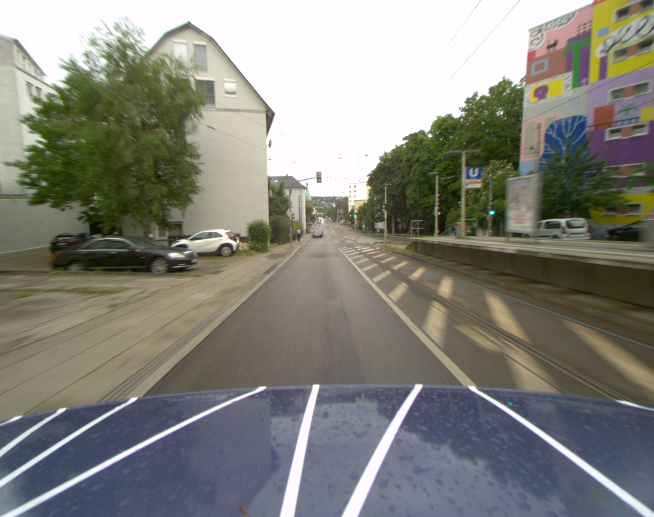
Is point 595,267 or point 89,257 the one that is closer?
point 595,267

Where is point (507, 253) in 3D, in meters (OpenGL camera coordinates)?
(5.07, 0.17, -8.81)

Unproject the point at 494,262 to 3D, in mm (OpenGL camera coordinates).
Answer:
(5075, -79, -9508)

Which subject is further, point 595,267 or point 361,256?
point 361,256

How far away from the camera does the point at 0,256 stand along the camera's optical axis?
20632mm

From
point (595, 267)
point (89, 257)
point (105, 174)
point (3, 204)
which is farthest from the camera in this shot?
point (3, 204)

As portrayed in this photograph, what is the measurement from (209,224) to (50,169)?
10.2 m

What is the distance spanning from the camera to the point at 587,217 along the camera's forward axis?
66.0ft

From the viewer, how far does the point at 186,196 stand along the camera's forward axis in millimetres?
19298

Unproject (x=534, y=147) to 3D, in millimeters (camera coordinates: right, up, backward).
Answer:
(18015, 9734, -26461)

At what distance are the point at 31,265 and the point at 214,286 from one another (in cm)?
1468

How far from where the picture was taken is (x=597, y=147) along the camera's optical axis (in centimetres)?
2302

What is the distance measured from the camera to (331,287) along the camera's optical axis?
870 centimetres

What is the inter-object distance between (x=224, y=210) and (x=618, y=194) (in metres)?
27.5

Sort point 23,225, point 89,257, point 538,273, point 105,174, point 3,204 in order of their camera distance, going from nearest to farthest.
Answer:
point 538,273 < point 89,257 < point 105,174 < point 3,204 < point 23,225

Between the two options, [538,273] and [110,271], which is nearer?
[538,273]

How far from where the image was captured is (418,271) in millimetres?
9135

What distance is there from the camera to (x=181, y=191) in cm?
1755

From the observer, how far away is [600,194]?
20.1 meters

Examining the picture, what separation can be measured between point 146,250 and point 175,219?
13399mm

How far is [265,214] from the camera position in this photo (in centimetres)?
2475

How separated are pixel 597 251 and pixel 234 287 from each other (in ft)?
26.7

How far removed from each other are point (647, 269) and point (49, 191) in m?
23.2
